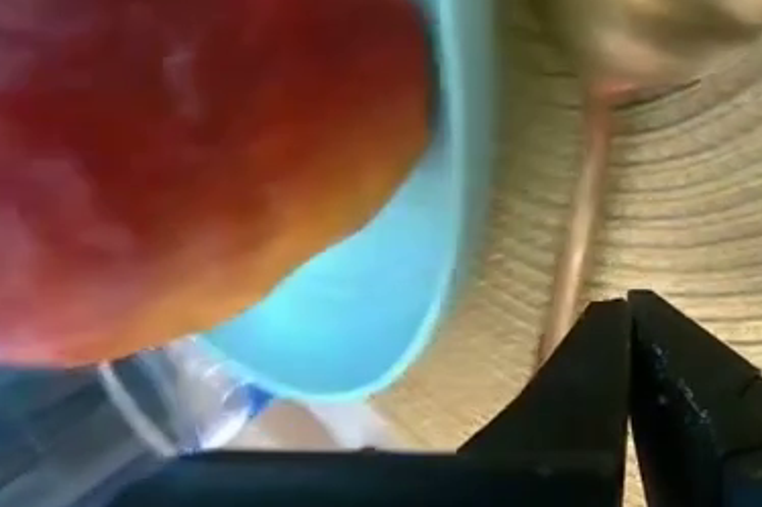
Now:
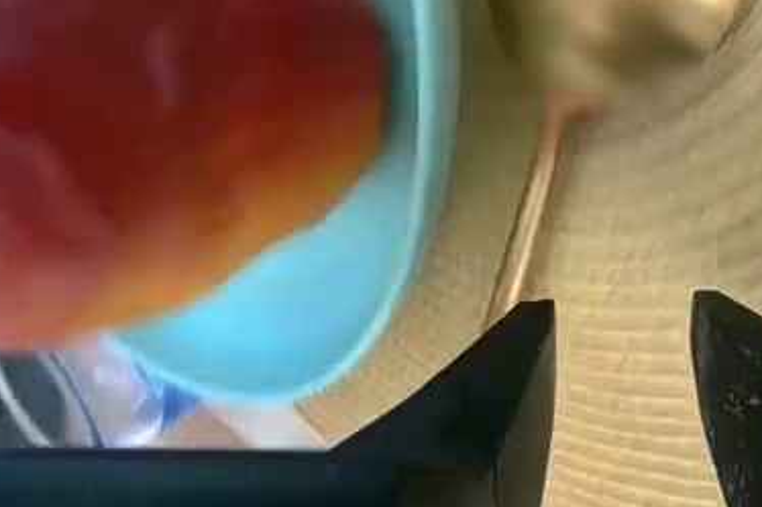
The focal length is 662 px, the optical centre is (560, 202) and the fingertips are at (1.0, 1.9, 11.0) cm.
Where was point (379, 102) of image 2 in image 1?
[422, 96]
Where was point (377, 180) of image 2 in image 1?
[424, 178]
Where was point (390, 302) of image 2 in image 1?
[439, 299]
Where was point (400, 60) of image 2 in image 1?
[438, 47]
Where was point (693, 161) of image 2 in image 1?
[754, 144]
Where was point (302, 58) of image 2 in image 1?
[334, 56]
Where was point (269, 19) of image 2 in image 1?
[291, 16]
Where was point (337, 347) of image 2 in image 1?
[397, 342]
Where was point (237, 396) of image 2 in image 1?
[311, 391]
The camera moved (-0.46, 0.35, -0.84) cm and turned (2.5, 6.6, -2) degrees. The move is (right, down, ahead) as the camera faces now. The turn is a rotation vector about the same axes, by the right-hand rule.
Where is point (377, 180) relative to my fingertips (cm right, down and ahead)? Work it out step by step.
Match in image 1: (424, 178)
Lens distortion: small
With the camera's turn undone = (424, 178) rotated by (-2.5, -6.6, 2) degrees = (343, 200)
Shift in x = 343 - 377 = -34 px
Pixels from centre = 343 - 560 = -217 px
Depth = (focal length * move right - pixels from centre * move ahead) / shift = (662 * (-0.46) - (-217) * (-0.84)) / (-34) = (-304.52 - 182.28) / (-34) = -486.8 / (-34) = 14.3 cm
Right of the camera = (x - centre x) * depth / focal length = (377 - 560) * 14.3 / 662 = -4.0 cm
Down from the camera = (y - centre y) * depth / focal length = (180 - 202) * 14.3 / 662 = -0.5 cm
From the fingertips = (right, down, depth) - fingertips = (-4.0, -0.5, 14.3) - (1.0, 1.9, 11.0) = (-5.0, -2.4, 3.3) cm
Between the fingers? no
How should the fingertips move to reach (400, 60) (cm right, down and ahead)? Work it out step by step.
Match in image 1: (438, 47)
Lens distortion: small
With the camera's turn undone = (438, 47) rotated by (-2.5, -6.6, 2) degrees = (364, 68)
Shift in x = 364 - 400 = -36 px
Pixels from centre = 364 - 560 = -196 px
Depth = (focal length * move right - pixels from centre * move ahead) / shift = (662 * (-0.46) - (-196) * (-0.84)) / (-36) = (-304.52 - 164.64) / (-36) = -469.16 / (-36) = 13.0 cm
Right of the camera = (x - centre x) * depth / focal length = (400 - 560) * 13.0 / 662 = -3.1 cm
Down from the camera = (y - centre y) * depth / focal length = (60 - 202) * 13.0 / 662 = -2.8 cm
From the fingertips = (right, down, depth) - fingertips = (-3.1, -2.8, 13.0) - (1.0, 1.9, 11.0) = (-4.1, -4.7, 2.0) cm
Between the fingers? no
